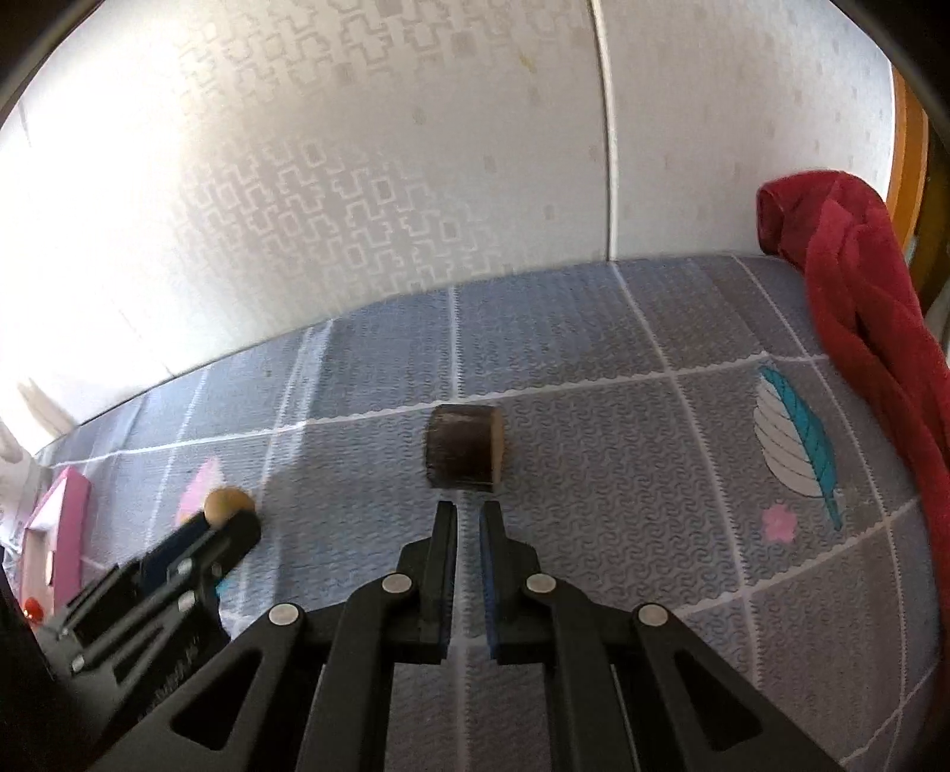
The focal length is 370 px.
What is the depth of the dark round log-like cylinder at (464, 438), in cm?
13.4
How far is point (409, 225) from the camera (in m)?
0.201
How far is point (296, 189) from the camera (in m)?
0.170
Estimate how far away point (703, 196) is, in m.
0.181
